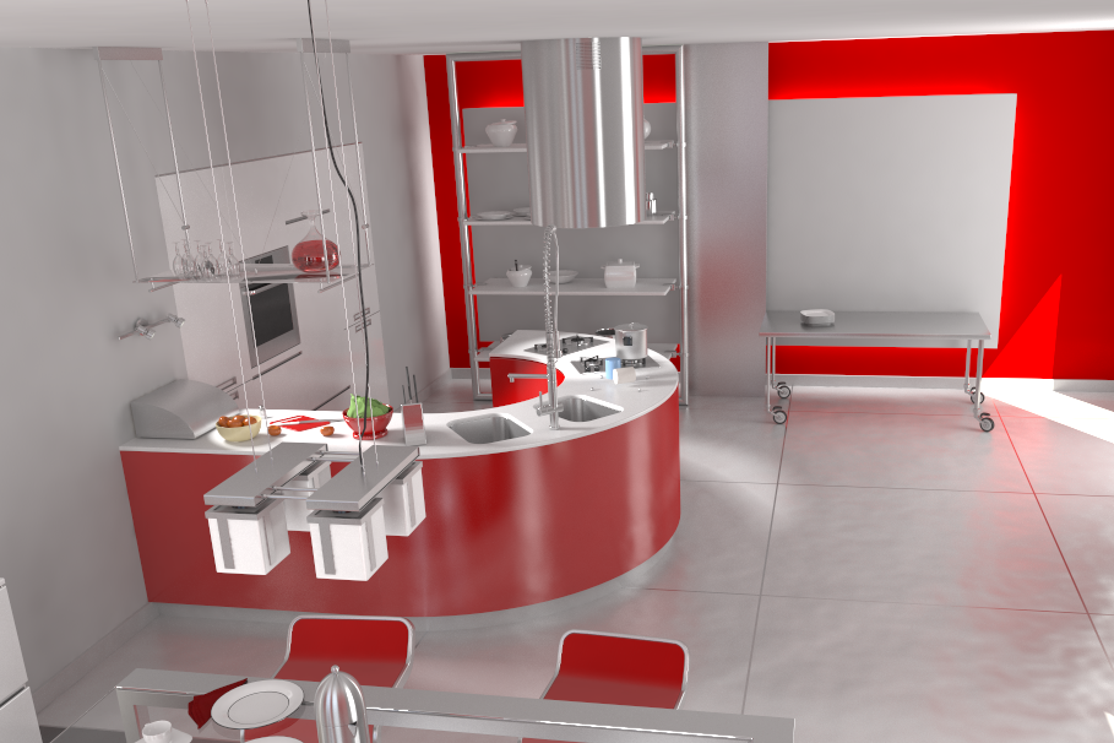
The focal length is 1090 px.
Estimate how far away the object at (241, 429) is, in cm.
501.6
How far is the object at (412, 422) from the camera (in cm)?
488.2
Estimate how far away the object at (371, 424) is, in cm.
499.7
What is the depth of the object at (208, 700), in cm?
266.2
